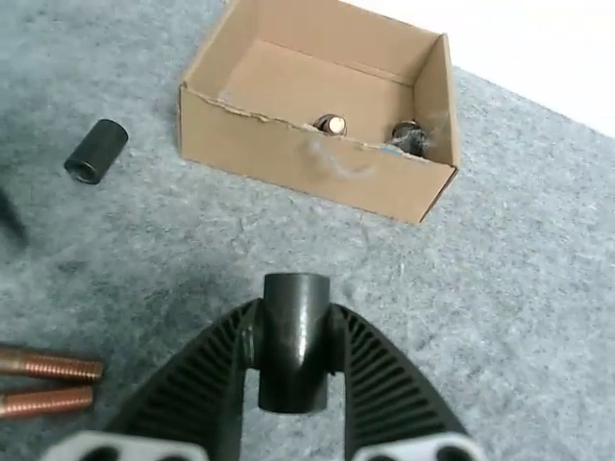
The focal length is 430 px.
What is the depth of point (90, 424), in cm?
16.2
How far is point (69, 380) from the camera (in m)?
0.17
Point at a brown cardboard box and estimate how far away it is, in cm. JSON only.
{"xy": [282, 62], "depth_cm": 33.6}
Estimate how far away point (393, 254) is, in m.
0.25
